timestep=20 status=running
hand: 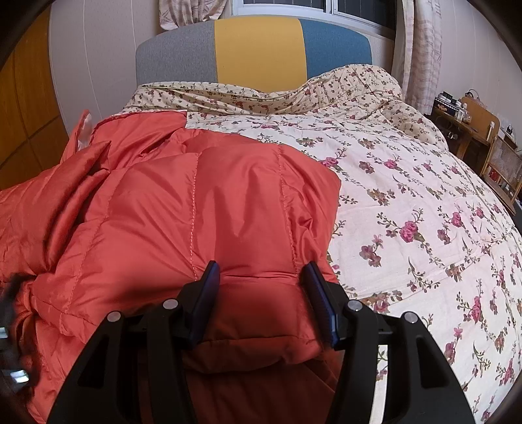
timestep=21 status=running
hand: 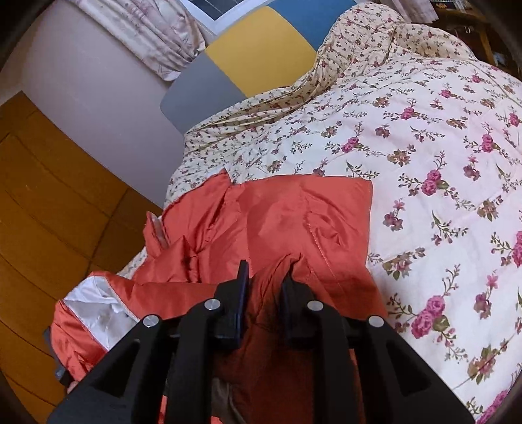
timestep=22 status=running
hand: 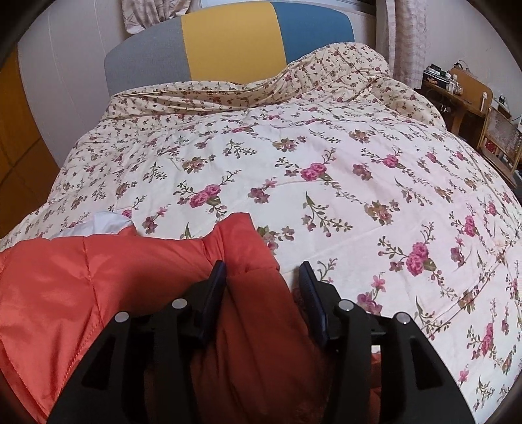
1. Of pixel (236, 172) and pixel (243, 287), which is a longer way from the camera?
Pixel (236, 172)
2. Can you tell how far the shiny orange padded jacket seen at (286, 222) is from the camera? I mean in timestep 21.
Around 16.2 centimetres
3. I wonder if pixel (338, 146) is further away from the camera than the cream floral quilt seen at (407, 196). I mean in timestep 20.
Yes
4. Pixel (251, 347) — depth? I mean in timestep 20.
Around 7.6 centimetres
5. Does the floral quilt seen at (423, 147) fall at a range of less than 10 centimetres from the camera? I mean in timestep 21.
No
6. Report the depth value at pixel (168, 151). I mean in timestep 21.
Around 136.2 centimetres
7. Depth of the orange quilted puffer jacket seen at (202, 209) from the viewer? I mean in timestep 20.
Around 12.7 centimetres
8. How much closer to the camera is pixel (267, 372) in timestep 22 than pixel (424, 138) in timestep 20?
43.9 centimetres
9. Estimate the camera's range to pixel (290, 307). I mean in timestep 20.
Around 8.9 centimetres
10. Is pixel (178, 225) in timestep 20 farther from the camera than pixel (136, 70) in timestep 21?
No
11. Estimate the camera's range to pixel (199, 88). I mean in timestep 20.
Around 65.3 centimetres
